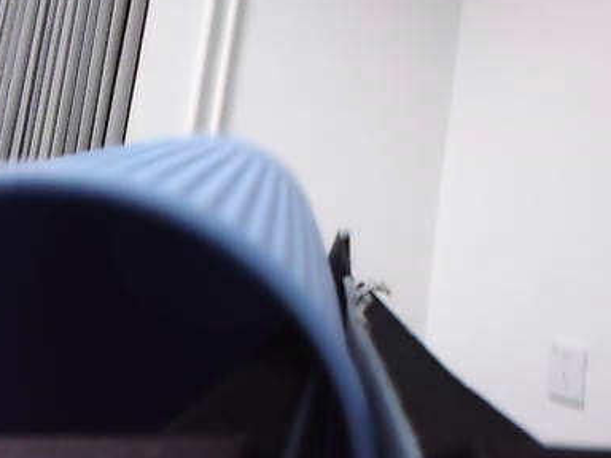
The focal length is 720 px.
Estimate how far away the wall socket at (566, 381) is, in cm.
124.1
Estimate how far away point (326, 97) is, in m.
1.630
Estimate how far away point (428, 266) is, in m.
1.696
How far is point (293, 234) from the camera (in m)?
0.131
